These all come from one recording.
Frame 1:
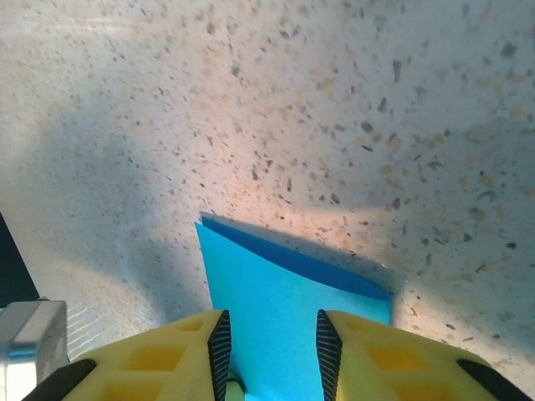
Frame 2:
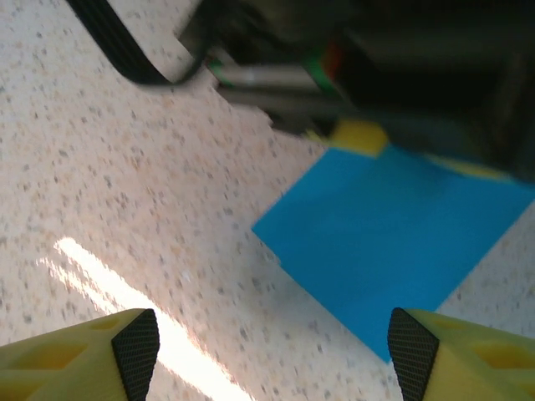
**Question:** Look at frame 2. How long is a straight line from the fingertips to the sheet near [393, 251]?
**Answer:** 9.7 cm.

